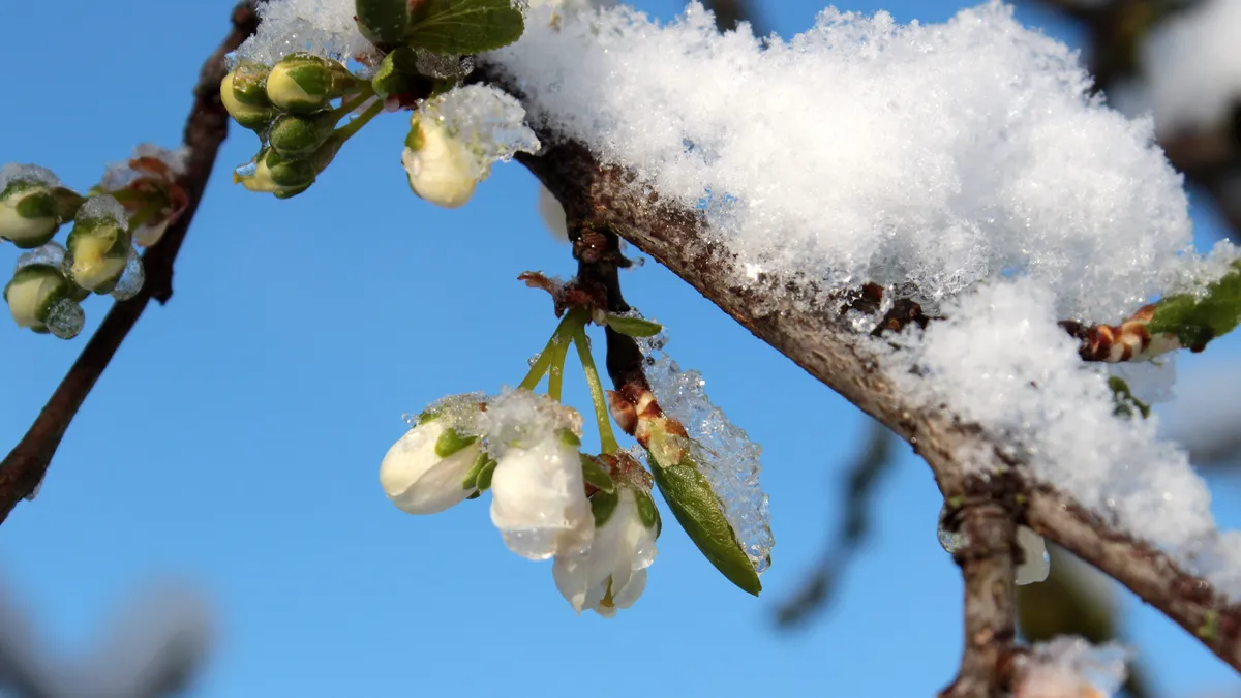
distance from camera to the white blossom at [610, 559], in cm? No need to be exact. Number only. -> 12
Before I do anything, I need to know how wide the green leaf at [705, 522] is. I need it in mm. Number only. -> 3
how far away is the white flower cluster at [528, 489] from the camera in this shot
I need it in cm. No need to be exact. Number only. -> 12
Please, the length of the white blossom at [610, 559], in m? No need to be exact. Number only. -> 0.01
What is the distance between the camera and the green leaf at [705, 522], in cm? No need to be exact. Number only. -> 12
